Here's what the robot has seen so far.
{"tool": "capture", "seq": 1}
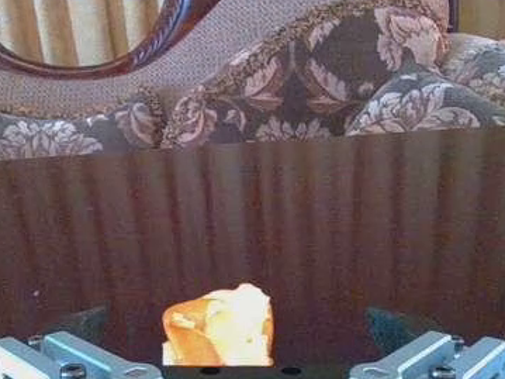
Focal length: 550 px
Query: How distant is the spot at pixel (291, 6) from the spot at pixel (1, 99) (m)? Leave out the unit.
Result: 0.87
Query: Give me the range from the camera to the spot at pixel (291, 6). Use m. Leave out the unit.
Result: 1.50
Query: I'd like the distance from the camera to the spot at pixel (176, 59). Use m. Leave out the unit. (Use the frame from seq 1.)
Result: 1.59
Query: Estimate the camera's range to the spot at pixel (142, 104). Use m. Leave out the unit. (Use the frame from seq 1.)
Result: 1.49
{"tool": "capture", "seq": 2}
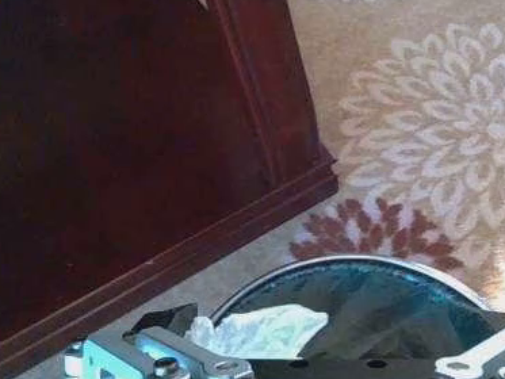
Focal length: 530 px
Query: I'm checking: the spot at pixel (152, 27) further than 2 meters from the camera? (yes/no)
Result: No.
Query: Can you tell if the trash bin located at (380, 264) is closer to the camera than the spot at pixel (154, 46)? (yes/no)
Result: Yes.
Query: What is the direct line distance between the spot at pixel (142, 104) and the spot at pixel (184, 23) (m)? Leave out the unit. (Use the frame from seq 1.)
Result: 0.29
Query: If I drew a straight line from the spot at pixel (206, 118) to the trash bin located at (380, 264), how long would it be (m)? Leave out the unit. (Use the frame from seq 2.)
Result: 0.40
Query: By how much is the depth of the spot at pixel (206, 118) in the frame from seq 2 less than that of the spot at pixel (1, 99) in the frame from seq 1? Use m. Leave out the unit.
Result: 0.86
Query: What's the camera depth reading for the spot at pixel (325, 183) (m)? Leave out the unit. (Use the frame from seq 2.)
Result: 0.66
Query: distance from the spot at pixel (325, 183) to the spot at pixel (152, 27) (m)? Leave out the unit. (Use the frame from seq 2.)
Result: 0.36
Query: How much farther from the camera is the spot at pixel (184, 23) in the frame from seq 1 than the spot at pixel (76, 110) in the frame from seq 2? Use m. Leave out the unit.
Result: 0.86
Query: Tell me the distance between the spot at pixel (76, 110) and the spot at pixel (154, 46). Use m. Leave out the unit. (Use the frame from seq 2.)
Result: 0.15
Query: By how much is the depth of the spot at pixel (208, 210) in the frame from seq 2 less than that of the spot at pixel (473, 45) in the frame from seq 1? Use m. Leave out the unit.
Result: 0.75
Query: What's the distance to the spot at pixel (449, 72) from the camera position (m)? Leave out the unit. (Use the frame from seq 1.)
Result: 1.32
